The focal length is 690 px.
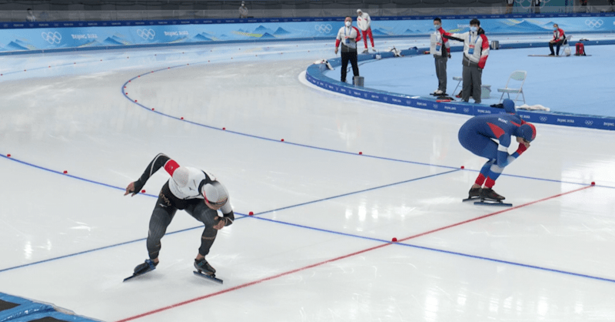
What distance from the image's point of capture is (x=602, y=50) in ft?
76.0

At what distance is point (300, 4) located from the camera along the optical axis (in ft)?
116

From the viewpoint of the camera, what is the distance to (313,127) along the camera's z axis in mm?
10281

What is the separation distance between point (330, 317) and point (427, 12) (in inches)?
1233

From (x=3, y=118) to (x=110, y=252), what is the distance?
7.26m

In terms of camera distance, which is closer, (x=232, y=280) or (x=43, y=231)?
(x=232, y=280)

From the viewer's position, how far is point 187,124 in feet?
34.7

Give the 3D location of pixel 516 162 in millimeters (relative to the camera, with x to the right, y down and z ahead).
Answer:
(2387, 13, 7914)

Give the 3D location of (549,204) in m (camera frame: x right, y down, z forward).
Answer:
(2.16, 0.39, 6.22)

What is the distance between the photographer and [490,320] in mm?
3859

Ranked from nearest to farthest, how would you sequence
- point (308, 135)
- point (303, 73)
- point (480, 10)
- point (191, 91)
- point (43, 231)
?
point (43, 231)
point (308, 135)
point (191, 91)
point (303, 73)
point (480, 10)

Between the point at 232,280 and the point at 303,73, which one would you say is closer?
the point at 232,280

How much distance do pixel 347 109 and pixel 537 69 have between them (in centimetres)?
756

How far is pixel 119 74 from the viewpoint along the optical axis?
1789cm

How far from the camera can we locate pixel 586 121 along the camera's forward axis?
9812 mm

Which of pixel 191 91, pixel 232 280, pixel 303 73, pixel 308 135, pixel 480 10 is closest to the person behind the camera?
pixel 232 280

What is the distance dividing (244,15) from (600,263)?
90.6 ft

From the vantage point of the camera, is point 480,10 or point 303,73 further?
point 480,10

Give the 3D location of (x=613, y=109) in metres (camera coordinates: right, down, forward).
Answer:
(4.84, -0.82, 11.01)

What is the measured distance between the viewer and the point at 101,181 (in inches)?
280

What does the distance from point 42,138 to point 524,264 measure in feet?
23.2

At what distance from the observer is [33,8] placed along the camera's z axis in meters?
29.1

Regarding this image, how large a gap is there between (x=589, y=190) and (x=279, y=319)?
4.02 meters
